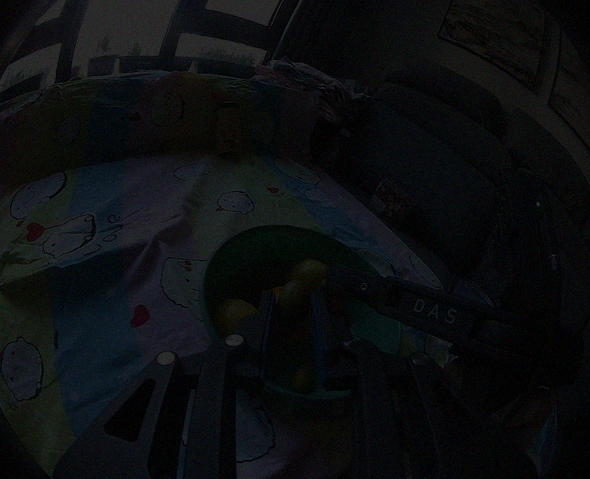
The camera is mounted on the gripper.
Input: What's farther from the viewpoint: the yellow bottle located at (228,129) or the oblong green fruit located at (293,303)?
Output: yellow bottle
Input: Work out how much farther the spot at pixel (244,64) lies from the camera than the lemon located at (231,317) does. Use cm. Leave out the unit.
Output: 91.8
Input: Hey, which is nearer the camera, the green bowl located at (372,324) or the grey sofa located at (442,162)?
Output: green bowl
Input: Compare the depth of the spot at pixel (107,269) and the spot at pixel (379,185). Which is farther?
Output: spot at pixel (379,185)
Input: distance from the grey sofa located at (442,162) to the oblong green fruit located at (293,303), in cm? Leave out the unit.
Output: 75.4
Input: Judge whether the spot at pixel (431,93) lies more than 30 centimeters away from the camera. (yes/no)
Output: Yes
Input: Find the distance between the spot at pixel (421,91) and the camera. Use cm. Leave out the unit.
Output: 70.4
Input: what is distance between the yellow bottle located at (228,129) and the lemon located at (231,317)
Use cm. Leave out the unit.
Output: 46.6
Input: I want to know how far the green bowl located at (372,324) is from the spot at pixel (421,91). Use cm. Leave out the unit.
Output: 98.3
